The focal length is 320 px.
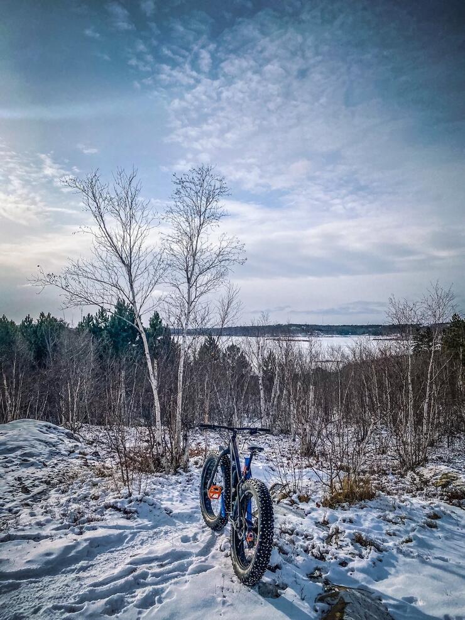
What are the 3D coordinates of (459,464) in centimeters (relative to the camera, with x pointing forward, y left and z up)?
(1061, -761, -518)

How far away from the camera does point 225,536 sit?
4430 millimetres

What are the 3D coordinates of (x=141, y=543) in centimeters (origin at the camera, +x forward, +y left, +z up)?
(431, 125, -319)

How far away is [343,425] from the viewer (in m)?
8.50

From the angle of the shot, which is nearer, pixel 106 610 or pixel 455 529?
pixel 106 610

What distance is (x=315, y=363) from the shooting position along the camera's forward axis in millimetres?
20234

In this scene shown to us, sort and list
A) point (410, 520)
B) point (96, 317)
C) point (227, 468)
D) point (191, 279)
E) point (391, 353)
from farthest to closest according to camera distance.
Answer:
point (96, 317), point (391, 353), point (191, 279), point (410, 520), point (227, 468)

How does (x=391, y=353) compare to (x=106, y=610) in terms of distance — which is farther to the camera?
(x=391, y=353)

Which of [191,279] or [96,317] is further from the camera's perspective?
[96,317]

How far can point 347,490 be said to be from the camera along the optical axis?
241 inches

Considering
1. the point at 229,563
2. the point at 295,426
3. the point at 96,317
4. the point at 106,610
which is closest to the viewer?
the point at 106,610

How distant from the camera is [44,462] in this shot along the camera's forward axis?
26.0 feet

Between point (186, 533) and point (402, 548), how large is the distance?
3044mm

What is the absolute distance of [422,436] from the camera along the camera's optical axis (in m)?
9.56

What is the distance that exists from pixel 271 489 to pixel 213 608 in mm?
3967

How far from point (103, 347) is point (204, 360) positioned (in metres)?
12.9

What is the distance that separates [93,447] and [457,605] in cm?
1029

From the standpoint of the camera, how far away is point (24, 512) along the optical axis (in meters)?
4.96

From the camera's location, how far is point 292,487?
22.1 ft

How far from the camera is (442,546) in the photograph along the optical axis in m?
4.53

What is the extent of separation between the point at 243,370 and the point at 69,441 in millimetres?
15034

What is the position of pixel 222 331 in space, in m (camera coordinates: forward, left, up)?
(12.51, 0.39, -0.86)

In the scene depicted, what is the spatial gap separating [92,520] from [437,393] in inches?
411
